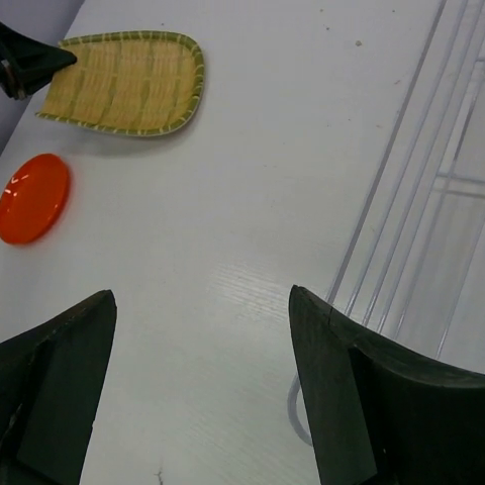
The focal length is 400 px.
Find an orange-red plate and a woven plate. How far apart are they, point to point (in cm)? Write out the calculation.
Orange-red plate: pixel (35, 194), depth ≈ 61.1 cm
Woven plate: pixel (134, 83), depth ≈ 55.5 cm
Gap in the image plane ≈ 22.1 cm
Depth gap = 61.1 - 55.5 = 5.6 cm
Distance = sqrt(gap in the image plane^2 + depth gap^2) = sqrt(22.1^2 + 5.6^2) = 22.8 cm
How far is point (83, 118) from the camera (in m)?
0.546
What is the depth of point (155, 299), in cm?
43.5
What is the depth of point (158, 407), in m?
0.387
